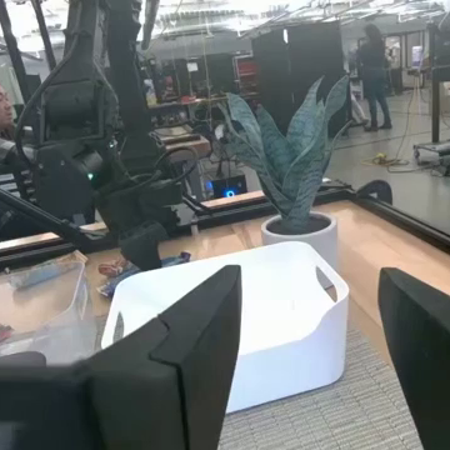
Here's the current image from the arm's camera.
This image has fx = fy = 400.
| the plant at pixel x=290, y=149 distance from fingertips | 15.4in. |
